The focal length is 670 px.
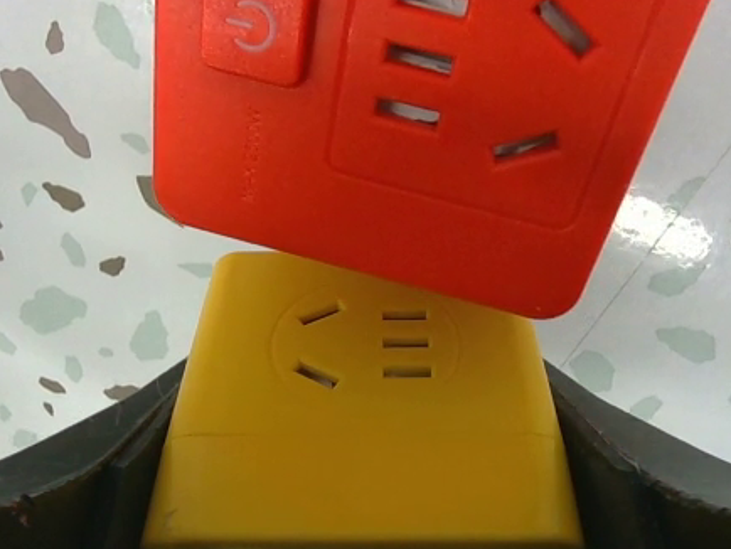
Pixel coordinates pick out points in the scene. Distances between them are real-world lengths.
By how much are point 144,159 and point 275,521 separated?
5.13 inches

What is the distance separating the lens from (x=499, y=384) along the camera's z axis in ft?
0.33

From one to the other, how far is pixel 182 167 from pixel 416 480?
53 mm

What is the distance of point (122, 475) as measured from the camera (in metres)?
0.09

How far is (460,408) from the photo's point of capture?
0.10 m

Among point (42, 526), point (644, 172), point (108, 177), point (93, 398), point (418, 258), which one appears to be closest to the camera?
point (42, 526)

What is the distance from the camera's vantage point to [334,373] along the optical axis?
103 mm

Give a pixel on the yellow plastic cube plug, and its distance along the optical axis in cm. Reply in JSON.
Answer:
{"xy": [361, 541], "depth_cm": 8.5}

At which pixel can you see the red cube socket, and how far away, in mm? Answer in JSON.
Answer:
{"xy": [445, 69], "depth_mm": 76}

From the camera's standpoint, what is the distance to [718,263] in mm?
166

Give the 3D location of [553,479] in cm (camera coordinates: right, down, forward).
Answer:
(2.6, 2.8, 9.1)

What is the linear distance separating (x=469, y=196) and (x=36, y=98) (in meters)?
0.15

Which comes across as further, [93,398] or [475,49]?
[93,398]

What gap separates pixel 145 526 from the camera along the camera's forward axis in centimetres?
8.8

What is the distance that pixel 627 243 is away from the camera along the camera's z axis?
0.17 metres

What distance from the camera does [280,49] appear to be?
0.245 ft

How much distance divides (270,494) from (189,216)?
0.128 feet

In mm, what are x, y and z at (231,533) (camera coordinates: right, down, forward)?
(-17, 33, 85)

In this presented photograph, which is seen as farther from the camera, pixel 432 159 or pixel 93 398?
pixel 93 398
